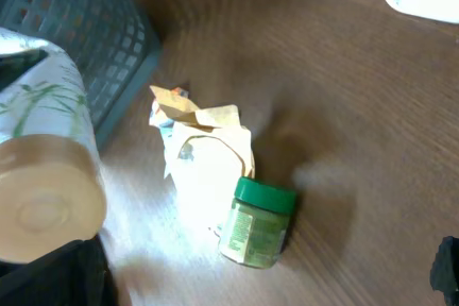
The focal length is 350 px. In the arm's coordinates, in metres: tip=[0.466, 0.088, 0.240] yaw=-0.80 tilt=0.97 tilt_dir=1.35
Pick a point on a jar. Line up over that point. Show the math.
Jar: pixel (261, 210)
Spot straight below the gripper: (454, 259)
Gap right in the image: about -0.158 m
Gap up in the image: about 0.046 m
Image right, in the arm's axes = (cos(yaw), sin(yaw)) = (cos(-0.80), sin(-0.80)) = (0.697, -0.717)
Image up, in the arm's axes = (-sin(yaw), cos(yaw)) = (0.717, 0.697)
Move = gap right * image right + gap up * image up = -0.158 * (0.697, -0.717) + 0.046 * (0.717, 0.697) = (-0.077, 0.145) m
Goal = tip + move = (0.466, 0.088) + (-0.077, 0.145) = (0.389, 0.233) m
Length of the move = sqrt((-0.077)^2 + 0.145^2) = 0.164 m
Lined up before the move (within 0.02 m)? 0.164 >= 0.02, so no
